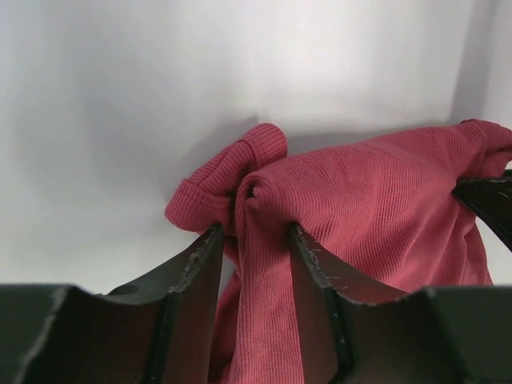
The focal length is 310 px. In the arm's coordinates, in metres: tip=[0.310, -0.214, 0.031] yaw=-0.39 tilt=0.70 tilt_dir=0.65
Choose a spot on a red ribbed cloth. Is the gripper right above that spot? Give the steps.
Red ribbed cloth: pixel (374, 199)
Spot straight below the gripper: (254, 228)
Gap right in the image ≈ 0.062 m
Gap up in the image ≈ 0.009 m
Image right, in the arm's axes = (cos(yaw), sin(yaw)) = (cos(-0.39), sin(-0.39)) = (0.925, -0.380)
Image up, in the arm's axes = (-sin(yaw), cos(yaw)) = (0.380, 0.925)
Move = gap right × image right + gap up × image up = 0.062 × (0.925, -0.380) + 0.009 × (0.380, 0.925) = (0.061, -0.015) m
Target = tip + move = (0.310, -0.214) + (0.061, -0.015) = (0.371, -0.229) m
Distance to move = √(0.061² + (-0.015)²) = 0.063 m
Lined up (within 0.02 m)? 0.063 ≥ 0.02, so no
